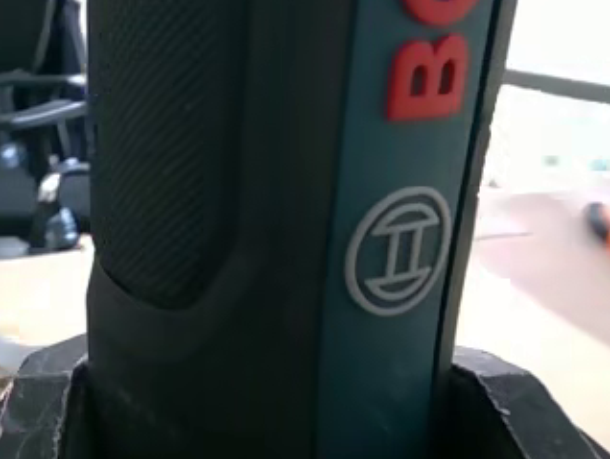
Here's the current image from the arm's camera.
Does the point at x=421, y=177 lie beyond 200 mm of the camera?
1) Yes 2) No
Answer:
2
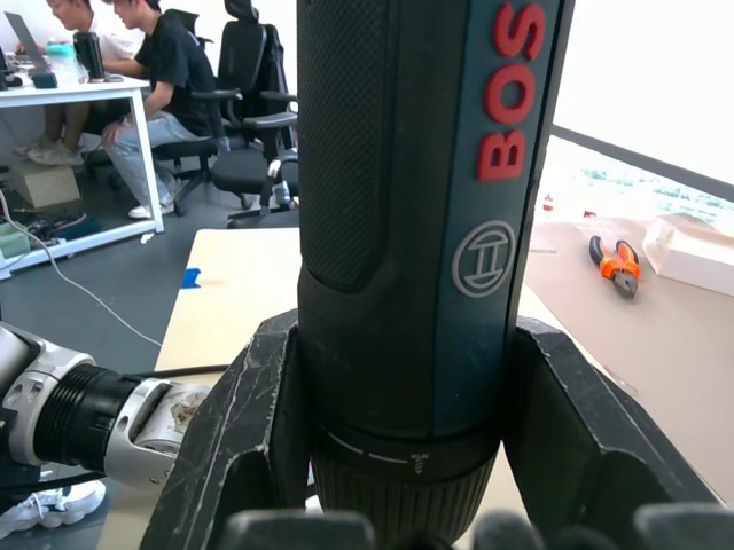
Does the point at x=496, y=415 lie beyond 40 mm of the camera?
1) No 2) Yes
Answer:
2
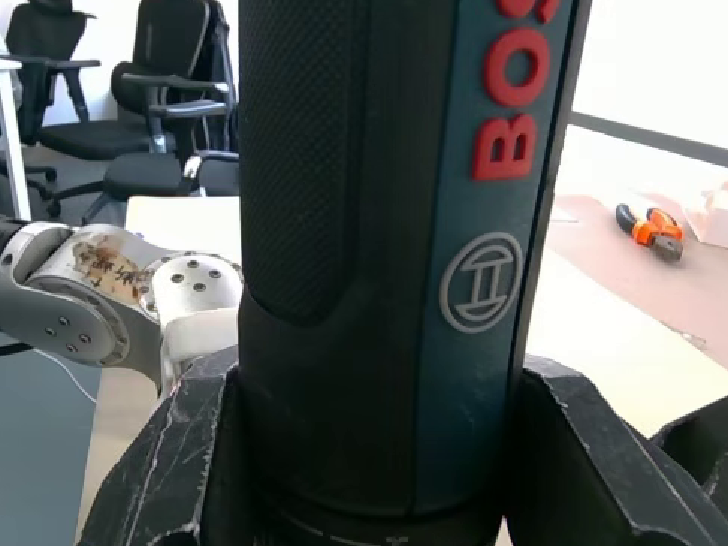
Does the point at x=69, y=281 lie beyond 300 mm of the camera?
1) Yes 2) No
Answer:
2
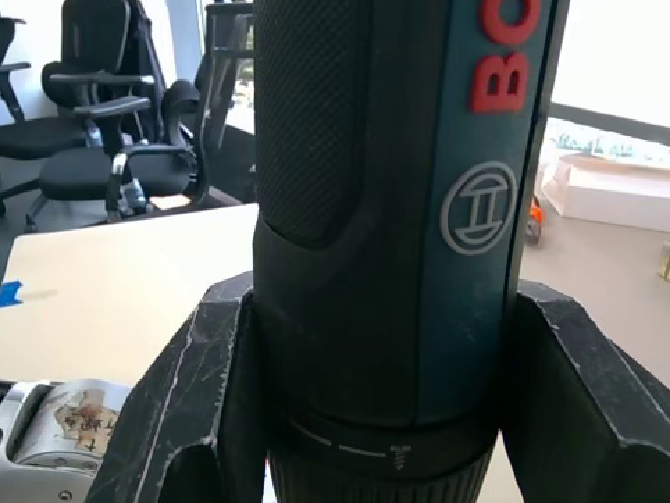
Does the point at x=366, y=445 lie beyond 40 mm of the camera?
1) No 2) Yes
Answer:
2
